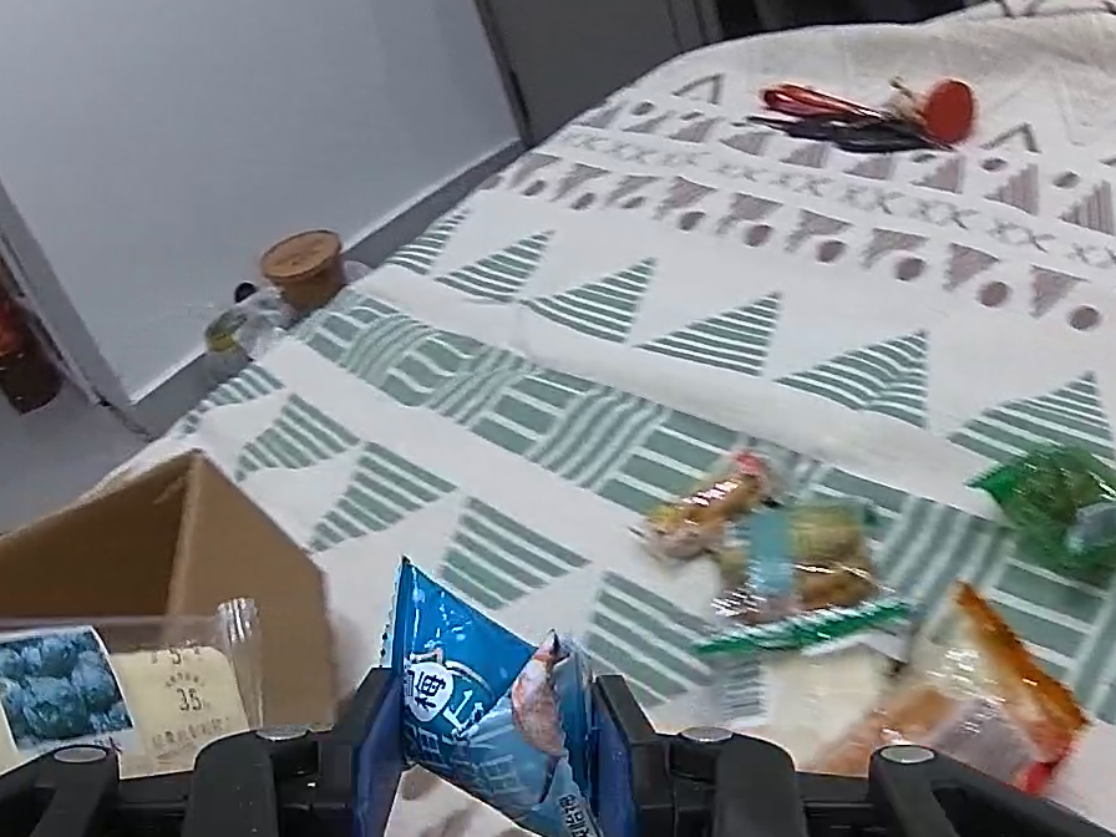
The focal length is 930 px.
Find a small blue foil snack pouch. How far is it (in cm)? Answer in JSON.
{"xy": [496, 711], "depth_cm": 12.4}
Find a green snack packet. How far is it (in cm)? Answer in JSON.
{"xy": [1064, 497], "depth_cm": 24.4}
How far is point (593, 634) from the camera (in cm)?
31.3
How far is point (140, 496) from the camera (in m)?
0.300
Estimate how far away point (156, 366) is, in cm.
140.8
